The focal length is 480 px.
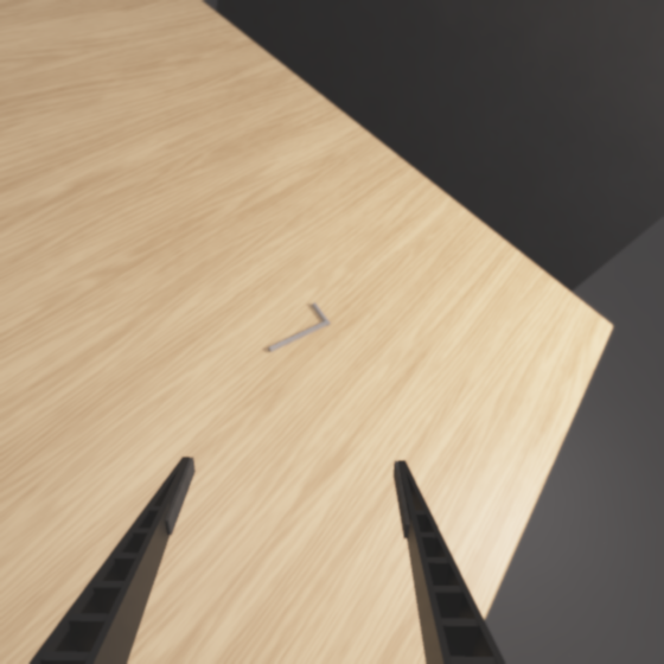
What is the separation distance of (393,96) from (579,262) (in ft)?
1.223

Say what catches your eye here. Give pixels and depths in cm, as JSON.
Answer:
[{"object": "hex key", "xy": [304, 332], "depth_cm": 31.5}]

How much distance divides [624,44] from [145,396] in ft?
2.032

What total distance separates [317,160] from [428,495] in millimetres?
288

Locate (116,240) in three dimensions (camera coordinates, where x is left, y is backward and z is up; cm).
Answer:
(13.9, -31.1, 5.9)

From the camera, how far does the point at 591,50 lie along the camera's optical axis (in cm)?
55.6

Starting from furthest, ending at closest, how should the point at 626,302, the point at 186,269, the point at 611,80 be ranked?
1. the point at 626,302
2. the point at 611,80
3. the point at 186,269

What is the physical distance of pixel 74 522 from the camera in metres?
0.223

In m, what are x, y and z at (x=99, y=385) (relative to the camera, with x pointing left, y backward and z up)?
(0.125, -0.259, -0.029)

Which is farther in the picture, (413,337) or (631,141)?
(631,141)

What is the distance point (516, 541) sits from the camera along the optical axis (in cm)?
28.9

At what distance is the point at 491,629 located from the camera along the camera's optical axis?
971 mm

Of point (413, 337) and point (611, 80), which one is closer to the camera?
point (413, 337)

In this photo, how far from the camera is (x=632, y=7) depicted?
51.5cm

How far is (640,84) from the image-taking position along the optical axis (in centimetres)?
54.7

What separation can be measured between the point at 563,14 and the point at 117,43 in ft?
1.593

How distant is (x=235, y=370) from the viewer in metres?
0.289

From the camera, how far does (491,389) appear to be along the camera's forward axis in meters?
0.345
